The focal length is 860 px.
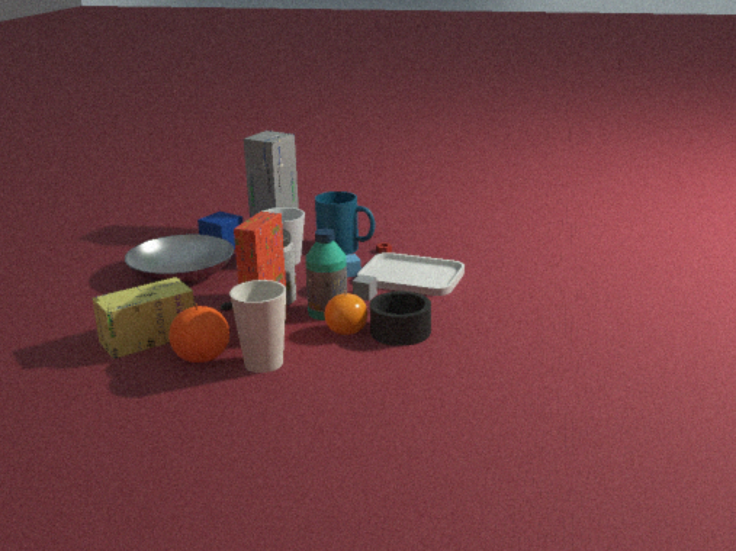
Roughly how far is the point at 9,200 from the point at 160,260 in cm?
58.9

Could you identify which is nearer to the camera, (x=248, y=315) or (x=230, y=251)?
(x=248, y=315)

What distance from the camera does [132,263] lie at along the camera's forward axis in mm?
1528

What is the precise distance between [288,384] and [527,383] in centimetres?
32.6

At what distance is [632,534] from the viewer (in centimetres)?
87.7

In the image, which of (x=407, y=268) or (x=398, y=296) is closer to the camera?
(x=398, y=296)

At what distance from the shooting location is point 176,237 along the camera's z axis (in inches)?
63.44

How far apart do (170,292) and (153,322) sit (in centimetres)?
5.2

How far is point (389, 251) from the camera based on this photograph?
1618 mm

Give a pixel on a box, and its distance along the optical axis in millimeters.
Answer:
(270, 171), 1602 millimeters

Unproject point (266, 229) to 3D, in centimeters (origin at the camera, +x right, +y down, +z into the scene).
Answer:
(-14.7, -6.6, 125.0)

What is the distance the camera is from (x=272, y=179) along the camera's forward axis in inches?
63.25

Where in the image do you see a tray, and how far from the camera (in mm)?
(414, 273), 1520 mm

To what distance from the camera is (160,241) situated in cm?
160.0

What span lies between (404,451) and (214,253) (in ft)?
2.292

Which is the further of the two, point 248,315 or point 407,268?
point 407,268

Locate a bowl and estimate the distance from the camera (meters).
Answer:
(179, 257), 1.597 meters

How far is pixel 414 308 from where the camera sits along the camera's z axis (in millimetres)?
1334

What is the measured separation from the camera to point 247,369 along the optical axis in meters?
1.220

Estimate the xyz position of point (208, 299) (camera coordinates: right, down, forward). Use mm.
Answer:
(-265, 40, 1445)
